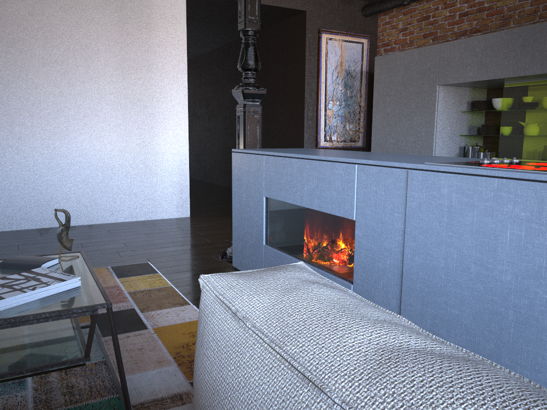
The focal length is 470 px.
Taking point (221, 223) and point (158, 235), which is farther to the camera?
point (221, 223)

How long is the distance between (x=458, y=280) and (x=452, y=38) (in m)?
4.39

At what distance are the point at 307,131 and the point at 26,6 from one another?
3.27 m

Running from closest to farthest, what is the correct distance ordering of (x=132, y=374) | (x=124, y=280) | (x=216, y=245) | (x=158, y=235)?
(x=132, y=374) < (x=124, y=280) < (x=216, y=245) < (x=158, y=235)

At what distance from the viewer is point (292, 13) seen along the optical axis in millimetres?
5843

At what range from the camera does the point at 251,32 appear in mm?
3384

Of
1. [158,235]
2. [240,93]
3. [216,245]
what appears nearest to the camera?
[240,93]

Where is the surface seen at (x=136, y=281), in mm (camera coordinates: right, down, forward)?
(-870, 467, 3008)

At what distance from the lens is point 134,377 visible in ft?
6.02

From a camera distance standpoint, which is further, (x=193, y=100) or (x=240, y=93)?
(x=193, y=100)

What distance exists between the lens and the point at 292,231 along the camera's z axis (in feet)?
8.59

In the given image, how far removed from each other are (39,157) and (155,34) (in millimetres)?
1711

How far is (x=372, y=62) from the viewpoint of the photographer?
20.6 feet

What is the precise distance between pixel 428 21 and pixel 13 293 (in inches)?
211

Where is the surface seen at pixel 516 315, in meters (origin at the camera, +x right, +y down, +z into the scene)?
(0.73, 0.32, 1.43)

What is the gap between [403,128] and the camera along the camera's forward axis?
499cm

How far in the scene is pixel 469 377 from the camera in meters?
0.57

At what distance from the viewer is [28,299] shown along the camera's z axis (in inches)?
59.6

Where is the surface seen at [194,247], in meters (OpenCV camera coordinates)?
(-0.66, 0.33, 3.94)

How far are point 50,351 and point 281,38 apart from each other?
18.0 ft

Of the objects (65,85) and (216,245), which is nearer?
(216,245)

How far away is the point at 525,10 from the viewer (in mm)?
4456

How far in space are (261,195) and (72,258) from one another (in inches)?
47.2
